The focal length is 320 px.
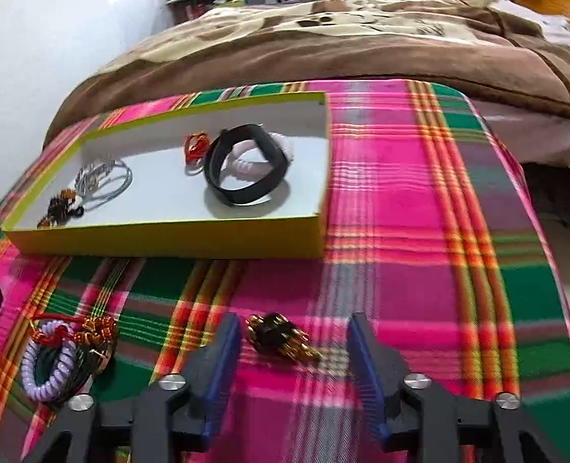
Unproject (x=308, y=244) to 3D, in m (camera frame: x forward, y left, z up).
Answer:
(0.158, -0.012, -0.006)

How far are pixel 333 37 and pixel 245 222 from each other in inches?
31.03

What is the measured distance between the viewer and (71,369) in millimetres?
130

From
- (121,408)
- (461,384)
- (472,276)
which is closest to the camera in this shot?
(121,408)

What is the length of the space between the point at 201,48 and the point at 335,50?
0.376 meters

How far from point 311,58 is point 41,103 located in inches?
57.92

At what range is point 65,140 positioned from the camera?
0.388 m

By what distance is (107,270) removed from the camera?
0.187 metres

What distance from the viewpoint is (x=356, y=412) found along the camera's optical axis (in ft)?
0.364

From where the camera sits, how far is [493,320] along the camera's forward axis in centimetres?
12.4

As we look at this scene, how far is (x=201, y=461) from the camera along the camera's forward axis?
0.103 meters

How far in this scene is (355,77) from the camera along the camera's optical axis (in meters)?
0.584

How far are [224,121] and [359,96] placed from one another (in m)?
0.142

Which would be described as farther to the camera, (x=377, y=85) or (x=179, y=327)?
(x=377, y=85)

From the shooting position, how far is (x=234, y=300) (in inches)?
6.19

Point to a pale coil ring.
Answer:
[243, 166]

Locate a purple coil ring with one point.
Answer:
(46, 376)

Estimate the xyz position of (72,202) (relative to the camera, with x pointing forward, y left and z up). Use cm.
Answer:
(23.6, 19.1, 2.8)

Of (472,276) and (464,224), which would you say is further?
(464,224)
